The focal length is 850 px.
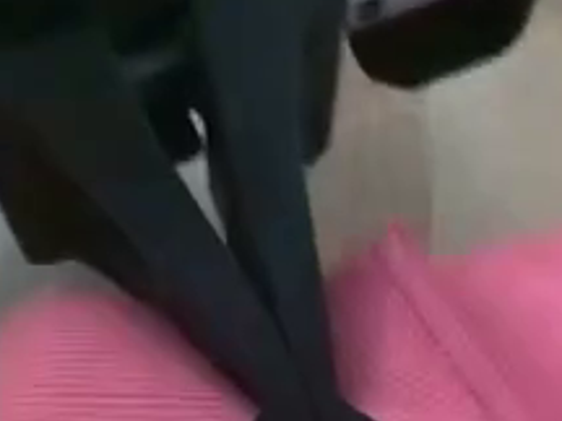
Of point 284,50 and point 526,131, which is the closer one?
point 284,50

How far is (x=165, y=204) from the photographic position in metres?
0.14

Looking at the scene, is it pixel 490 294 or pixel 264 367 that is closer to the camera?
pixel 264 367

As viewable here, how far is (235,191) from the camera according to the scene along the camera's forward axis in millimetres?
142

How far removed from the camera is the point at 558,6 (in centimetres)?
31.8

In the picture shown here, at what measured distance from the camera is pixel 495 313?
0.16 metres

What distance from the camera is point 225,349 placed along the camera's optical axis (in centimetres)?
13.5

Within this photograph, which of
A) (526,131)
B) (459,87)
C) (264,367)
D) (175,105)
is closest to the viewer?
(264,367)

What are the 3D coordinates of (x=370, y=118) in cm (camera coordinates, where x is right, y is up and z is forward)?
(2.6, 2.6, 25.2)

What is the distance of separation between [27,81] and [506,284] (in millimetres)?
96

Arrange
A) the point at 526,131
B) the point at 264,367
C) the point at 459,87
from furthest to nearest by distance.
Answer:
the point at 459,87 → the point at 526,131 → the point at 264,367

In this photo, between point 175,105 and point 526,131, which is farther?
point 526,131

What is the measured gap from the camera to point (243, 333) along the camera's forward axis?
0.441 ft

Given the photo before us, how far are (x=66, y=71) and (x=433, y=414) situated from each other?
0.08m

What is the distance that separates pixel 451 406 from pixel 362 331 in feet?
0.06

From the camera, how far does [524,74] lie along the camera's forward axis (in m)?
0.27

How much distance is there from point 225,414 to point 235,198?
1.43 inches

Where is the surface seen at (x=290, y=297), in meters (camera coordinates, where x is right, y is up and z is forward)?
(0.001, -0.014, 0.136)

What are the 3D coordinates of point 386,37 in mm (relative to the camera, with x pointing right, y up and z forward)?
(24, 40, 202)

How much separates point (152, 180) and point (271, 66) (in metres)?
0.03

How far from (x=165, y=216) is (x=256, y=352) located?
27 mm

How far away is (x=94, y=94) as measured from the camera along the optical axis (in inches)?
5.69

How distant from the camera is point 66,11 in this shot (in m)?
0.15
